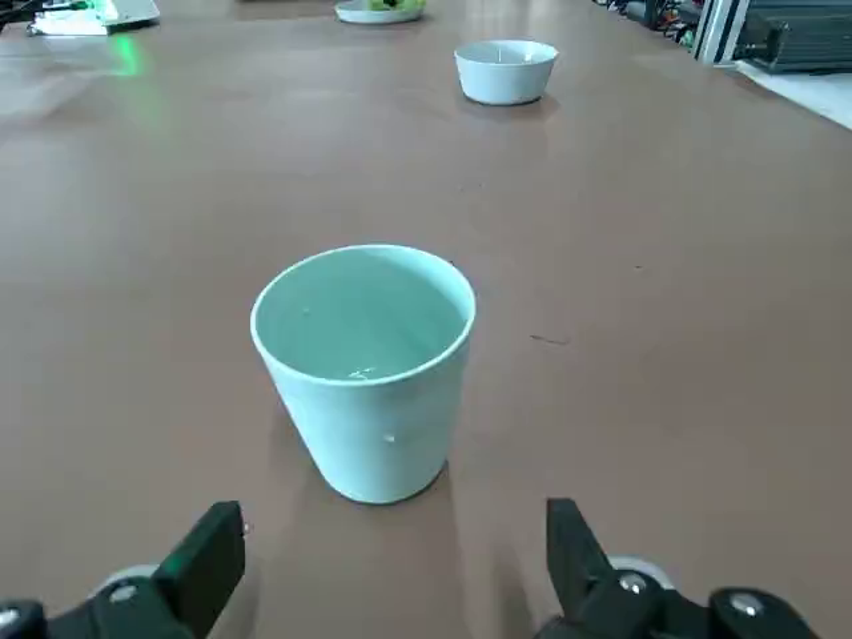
**From the fingertips, how far forward (along the gripper axis) is the green cup near column 366, row 368, in inches?**
3.5 inches.

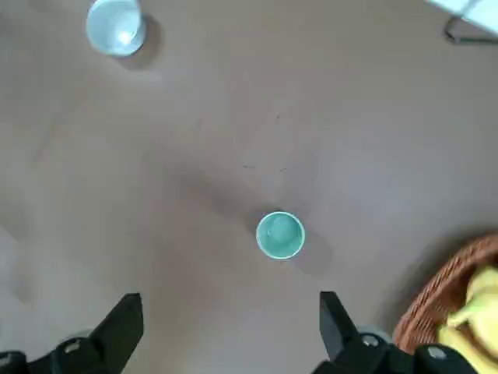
**From the fingertips, how far forward (along the gripper axis) is the cup, in inches?**
15.7 inches.

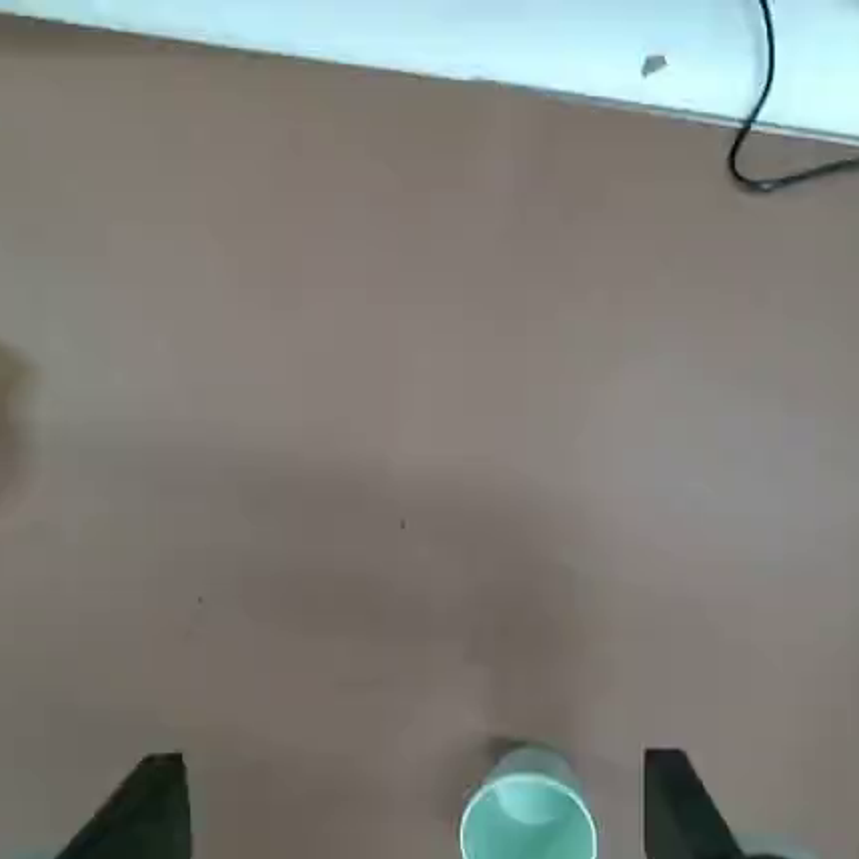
**From the fingertips, how far forward (along the gripper axis) is the cup near column 527, row 833, in inches?**
13.1 inches.

